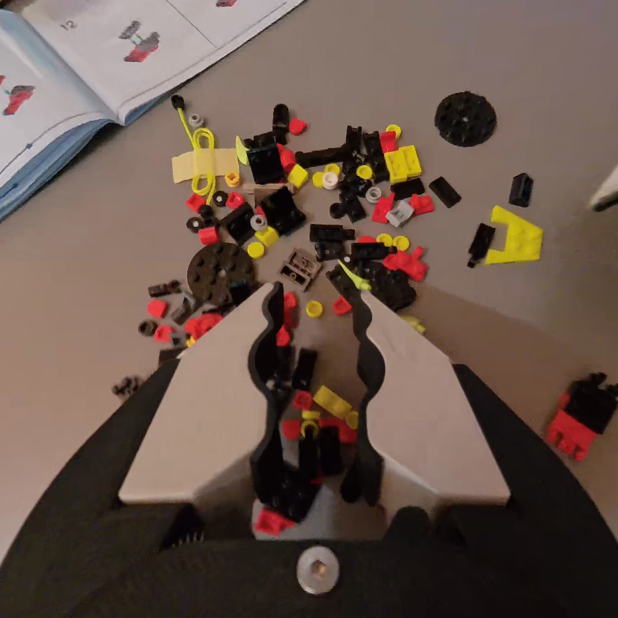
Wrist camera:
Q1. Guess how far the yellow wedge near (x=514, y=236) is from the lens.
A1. 17.2cm

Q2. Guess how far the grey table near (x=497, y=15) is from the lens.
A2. 21.4cm

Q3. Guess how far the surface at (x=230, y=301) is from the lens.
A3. 17.1cm

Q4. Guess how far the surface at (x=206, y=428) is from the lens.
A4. 7.6cm

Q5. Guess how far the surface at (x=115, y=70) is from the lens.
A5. 21.1cm

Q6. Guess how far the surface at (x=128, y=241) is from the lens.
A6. 18.6cm

